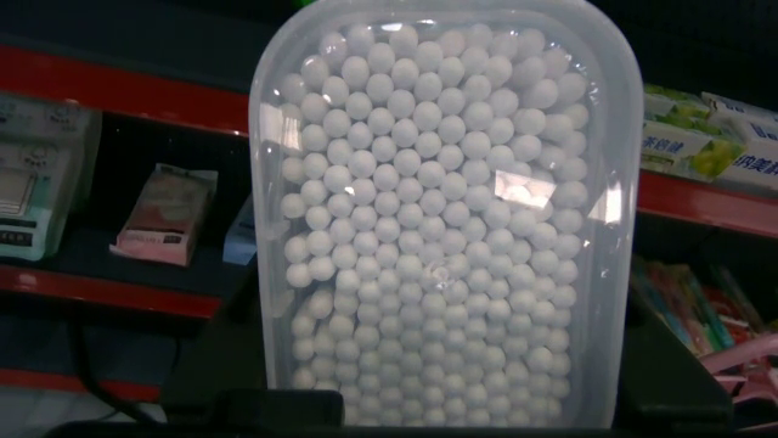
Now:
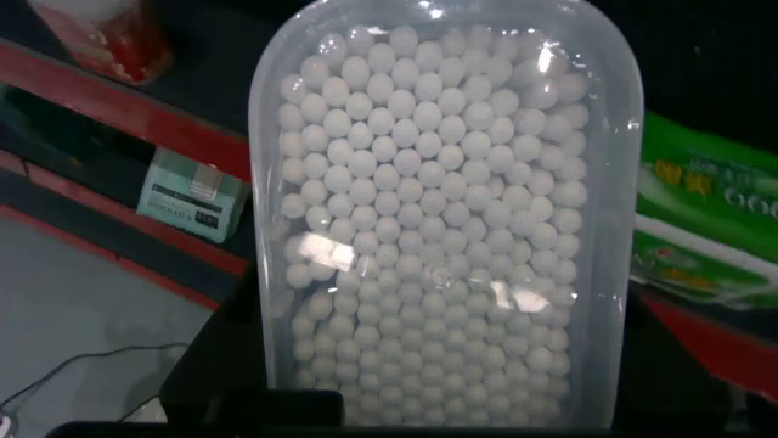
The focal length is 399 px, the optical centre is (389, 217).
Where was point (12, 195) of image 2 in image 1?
out of view
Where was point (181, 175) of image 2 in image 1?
out of view
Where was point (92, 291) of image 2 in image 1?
out of view
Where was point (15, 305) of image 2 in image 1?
out of view
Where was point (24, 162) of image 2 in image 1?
out of view
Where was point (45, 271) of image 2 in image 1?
out of view
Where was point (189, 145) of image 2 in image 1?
out of view
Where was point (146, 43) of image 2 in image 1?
out of view
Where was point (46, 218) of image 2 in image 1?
out of view
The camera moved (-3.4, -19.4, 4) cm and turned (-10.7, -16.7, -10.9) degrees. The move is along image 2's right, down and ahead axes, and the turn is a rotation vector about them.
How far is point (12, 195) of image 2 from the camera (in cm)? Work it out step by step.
In image 1: out of view, so can't triangulate
Estimated depth ≈ 116.7 cm
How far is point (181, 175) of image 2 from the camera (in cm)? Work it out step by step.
In image 1: out of view, so can't triangulate
Estimated depth ≈ 71.5 cm
